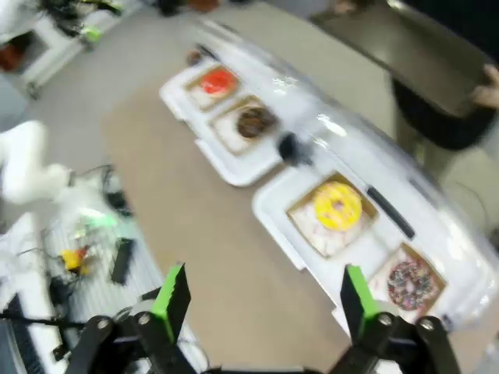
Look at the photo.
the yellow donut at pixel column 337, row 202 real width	0.094 meters
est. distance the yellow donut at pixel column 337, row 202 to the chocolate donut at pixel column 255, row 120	0.285 meters
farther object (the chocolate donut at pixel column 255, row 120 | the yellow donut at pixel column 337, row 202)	The chocolate donut
